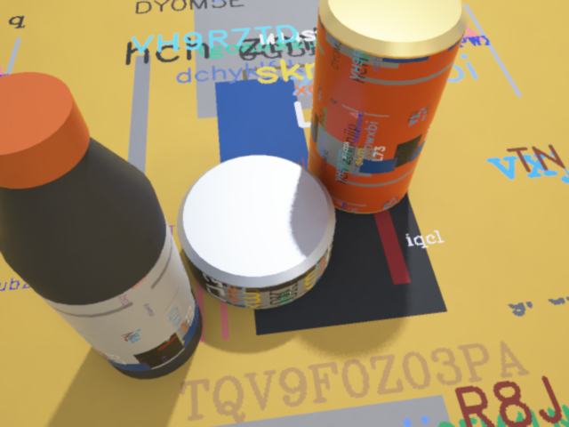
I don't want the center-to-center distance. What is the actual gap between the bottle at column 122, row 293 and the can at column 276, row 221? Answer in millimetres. 7
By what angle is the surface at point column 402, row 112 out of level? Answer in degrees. 90
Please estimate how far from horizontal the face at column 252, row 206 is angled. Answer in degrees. 0
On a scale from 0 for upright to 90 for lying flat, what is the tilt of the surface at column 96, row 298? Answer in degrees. 0
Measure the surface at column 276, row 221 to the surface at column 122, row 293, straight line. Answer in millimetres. 102
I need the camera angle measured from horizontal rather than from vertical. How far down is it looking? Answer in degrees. 56
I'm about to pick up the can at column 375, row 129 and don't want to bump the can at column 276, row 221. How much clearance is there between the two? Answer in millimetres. 6
